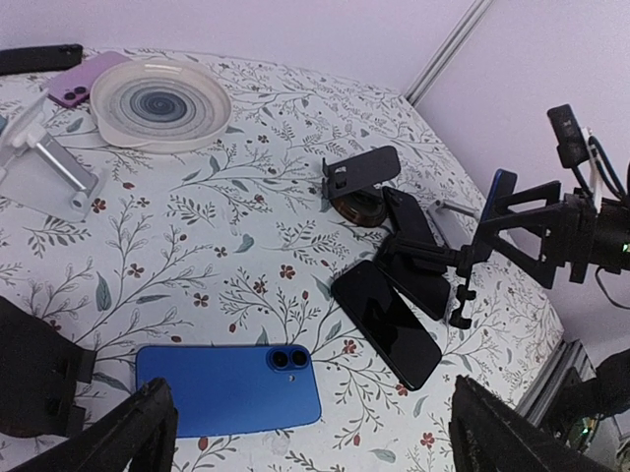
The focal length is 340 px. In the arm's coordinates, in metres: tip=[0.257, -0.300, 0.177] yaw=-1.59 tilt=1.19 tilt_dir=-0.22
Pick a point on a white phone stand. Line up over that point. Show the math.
White phone stand: at (42, 176)
Spot straight below the gripper: (209, 432)
Offset right in the picture ≈ -0.213 m
Offset up in the picture ≈ 0.184 m
Picture right, in the arm's axes = (cos(yaw), sin(yaw)) = (cos(-1.59), sin(-1.59)) = (-0.019, -1.000)
Picture up, in the arm's axes = (-sin(yaw), cos(yaw)) = (1.000, -0.019)
Move = offset right × picture right + offset up × picture up = -0.213 × (-0.019, -1.000) + 0.184 × (1.000, -0.019) = (0.188, 0.210) m
Target = tip + move = (0.257, -0.300) + (0.188, 0.210) = (0.445, -0.090) m
Length of the move = √(0.188² + 0.210²) = 0.282 m
Already lined up (within 0.02 m)? 0.282 ≥ 0.02, so no
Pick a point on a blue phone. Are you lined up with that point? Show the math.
Blue phone: at (239, 388)
Spot straight below the gripper: (209, 432)
Offset right in the picture ≈ 0.019 m
Offset up in the picture ≈ 0.038 m
Picture right, in the arm's axes = (cos(yaw), sin(yaw)) = (cos(-1.59), sin(-1.59)) = (-0.019, -1.000)
Picture up, in the arm's axes = (-sin(yaw), cos(yaw)) = (1.000, -0.019)
Move = offset right × picture right + offset up × picture up = 0.019 × (-0.019, -1.000) + 0.038 × (1.000, -0.019) = (0.038, -0.020) m
Target = tip + move = (0.257, -0.300) + (0.038, -0.020) = (0.295, -0.320) m
Length of the move = √(0.038² + (-0.020)²) = 0.043 m
Lined up (within 0.02 m)? 0.043 ≥ 0.02, so no
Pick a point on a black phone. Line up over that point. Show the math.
Black phone: at (361, 290)
Spot straight below the gripper: (209, 432)
Offset right in the picture ≈ 0.137 m
Offset up in the picture ≈ 0.156 m
Picture right, in the arm's axes = (cos(yaw), sin(yaw)) = (cos(-1.59), sin(-1.59)) = (-0.019, -1.000)
Picture up, in the arm's axes = (-sin(yaw), cos(yaw)) = (1.000, -0.019)
Move = offset right × picture right + offset up × picture up = 0.137 × (-0.019, -1.000) + 0.156 × (1.000, -0.019) = (0.153, -0.140) m
Target = tip + move = (0.257, -0.300) + (0.153, -0.140) = (0.410, -0.440) m
Length of the move = √(0.153² + (-0.140)²) = 0.207 m
Already lined up (within 0.02 m)? 0.207 ≥ 0.02, so no
